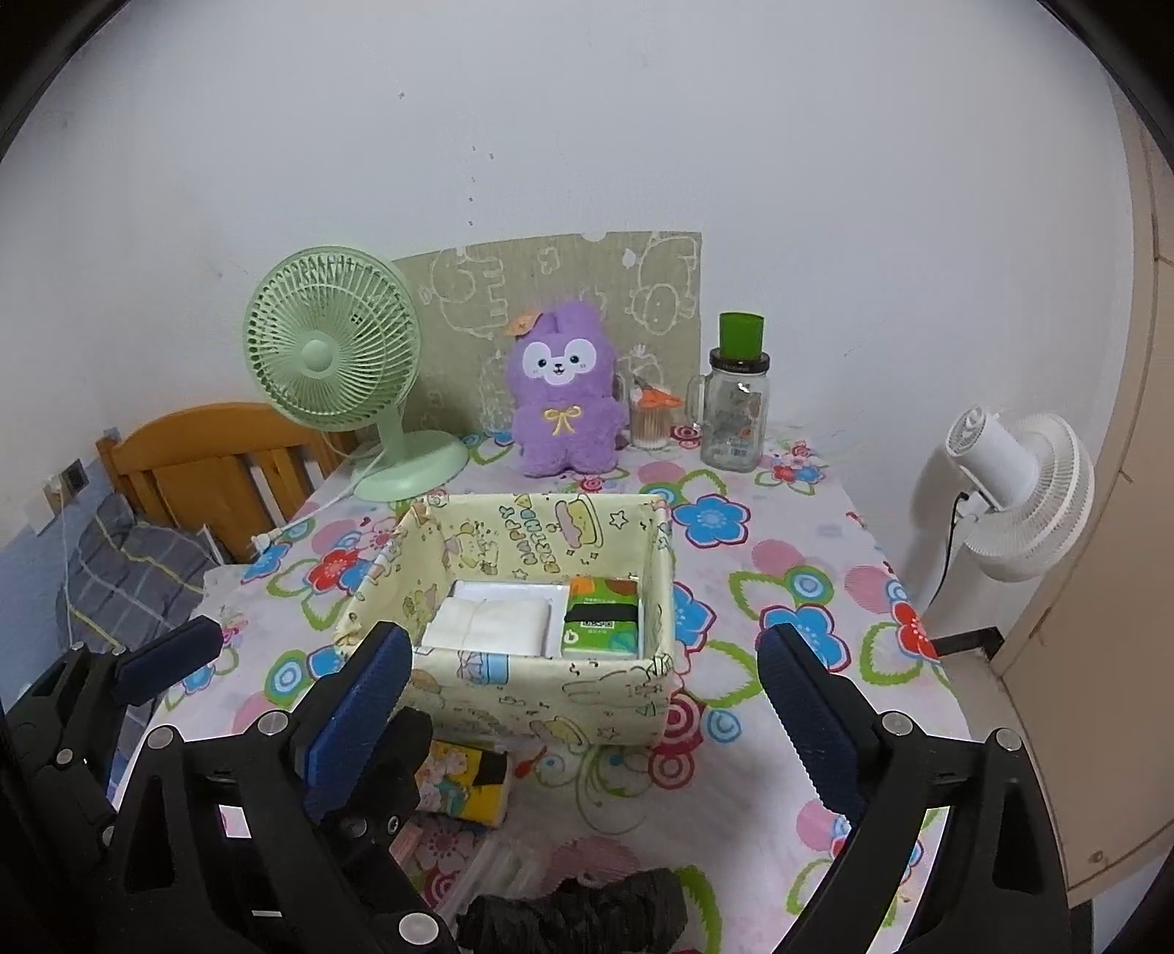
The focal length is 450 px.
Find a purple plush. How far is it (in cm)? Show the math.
Pixel: (569, 419)
Opposite edges: (513, 394), (612, 384)
Span in the image = √((612 - 513)² + (394 - 384)²) = 100 px
Real span ≈ 12.3 cm
Depth = focal length × real span / span in the image = 450 × 12.3 / 100 = 55.4 cm
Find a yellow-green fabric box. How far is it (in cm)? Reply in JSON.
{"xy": [527, 538], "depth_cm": 35.6}
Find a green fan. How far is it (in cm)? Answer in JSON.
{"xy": [332, 326], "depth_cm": 37.8}
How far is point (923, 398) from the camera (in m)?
0.586
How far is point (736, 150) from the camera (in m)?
0.429
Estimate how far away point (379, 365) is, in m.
0.421
